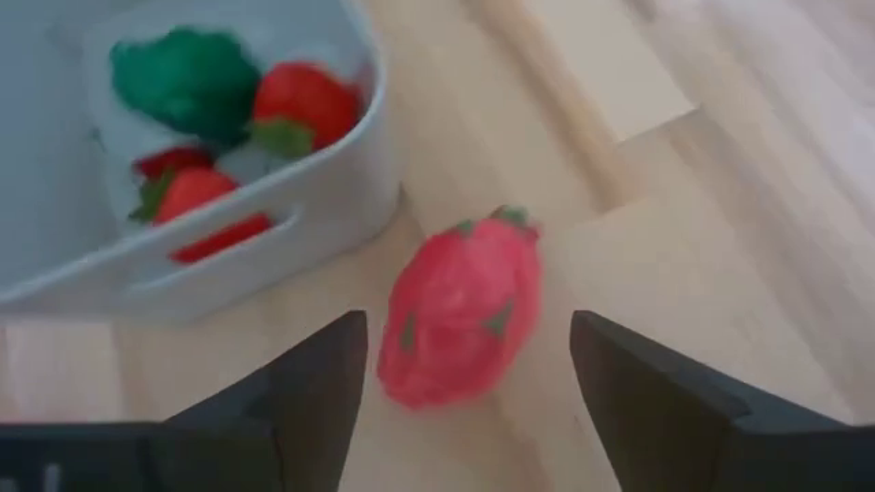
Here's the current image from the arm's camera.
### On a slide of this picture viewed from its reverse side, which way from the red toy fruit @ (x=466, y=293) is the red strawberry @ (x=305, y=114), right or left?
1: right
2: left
1: right

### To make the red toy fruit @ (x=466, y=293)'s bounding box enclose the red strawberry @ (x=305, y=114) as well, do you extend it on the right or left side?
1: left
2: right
1: left

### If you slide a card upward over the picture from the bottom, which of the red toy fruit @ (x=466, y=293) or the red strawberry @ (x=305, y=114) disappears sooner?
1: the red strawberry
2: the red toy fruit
2: the red toy fruit

